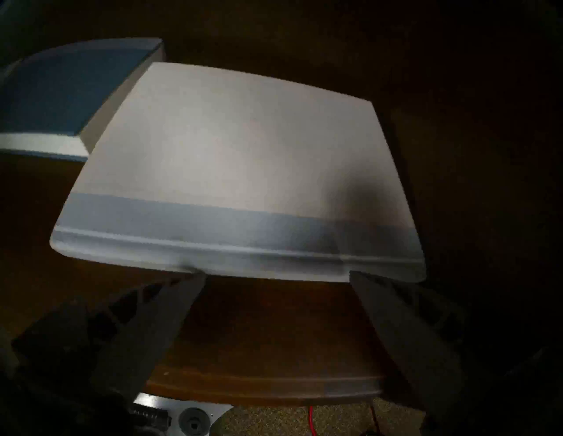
> Which one's nearer, point 143,218 or the larger white book near 244,151?
Point 143,218
> Compute the depth of point 180,30 in camera coordinates. Give it in cm.
19.1 cm
> How far away from the viewer does point 316,381 sit, in cm?
11.6 cm
> Of point 162,386 and point 282,117, which is a longer way from the camera?
Point 282,117
> Let me know the depth of point 83,269. Give it in cm.
11.2 cm
> What depth would a depth sensor at the camera report for point 261,308, in cm?
12.7 cm
> How far are point 162,386 and the larger white book near 244,151 from each other, in cm?
15.8 cm
